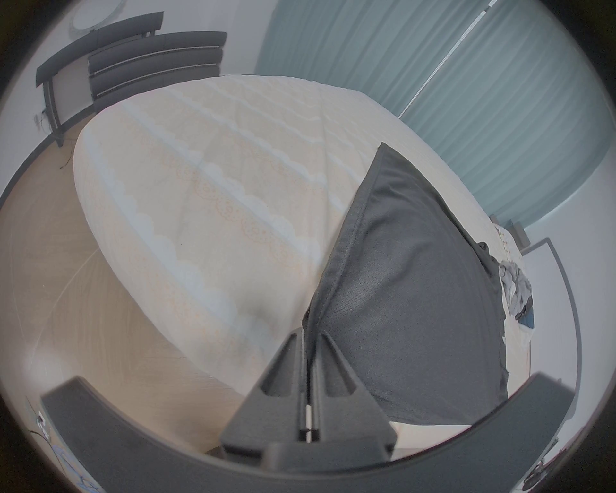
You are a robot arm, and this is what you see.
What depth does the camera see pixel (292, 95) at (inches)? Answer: 12.0
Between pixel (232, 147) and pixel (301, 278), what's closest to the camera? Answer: pixel (301, 278)
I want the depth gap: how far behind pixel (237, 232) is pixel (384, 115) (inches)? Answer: 21.1
